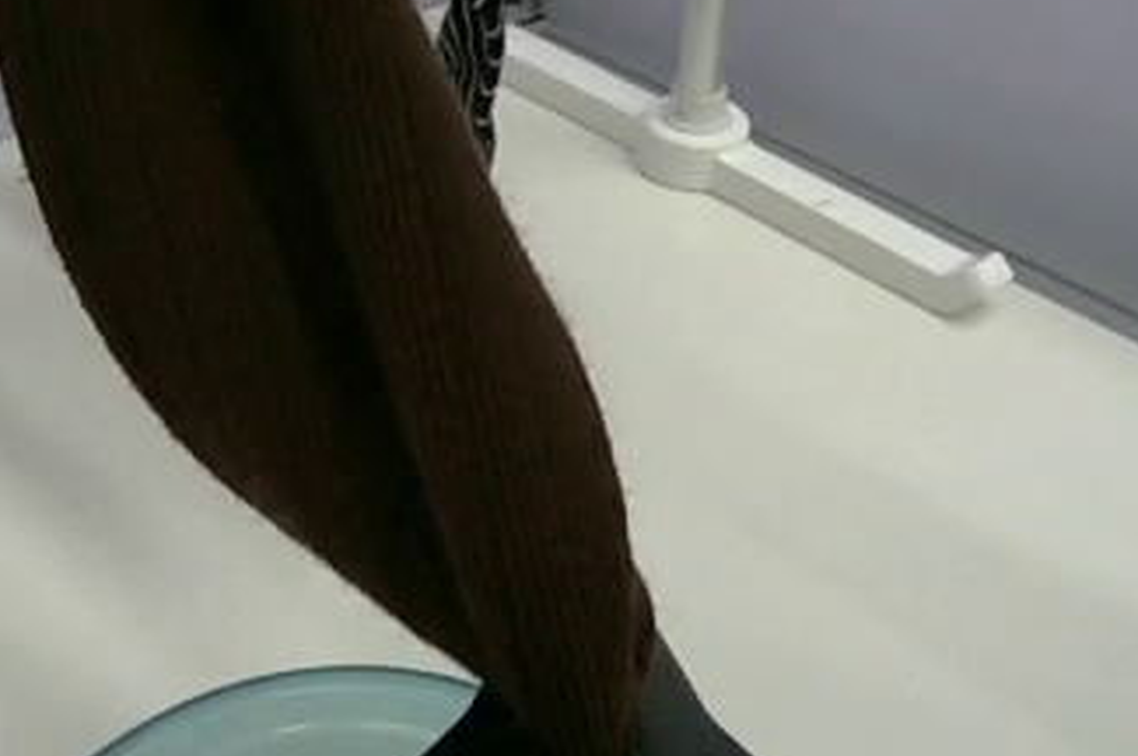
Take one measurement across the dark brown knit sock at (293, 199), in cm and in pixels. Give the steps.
Actual span ~ 3.2 cm
Endpoints: (83, 298), (463, 120)
Span in pixels = sqrt((463 - 83)**2 + (298 - 120)**2) = 420 px
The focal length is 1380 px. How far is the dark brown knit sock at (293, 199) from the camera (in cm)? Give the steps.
Distance from the camera = focal length * actual span / span in pixels = 1380 * 3.2 / 420 = 10.5 cm
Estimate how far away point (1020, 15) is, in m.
0.72
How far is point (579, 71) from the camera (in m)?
0.76
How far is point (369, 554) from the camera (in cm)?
11.0
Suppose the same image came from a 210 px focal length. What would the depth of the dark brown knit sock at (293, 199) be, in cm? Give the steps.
Distance from the camera = focal length * actual span / span in pixels = 210 * 3.2 / 420 = 1.6 cm
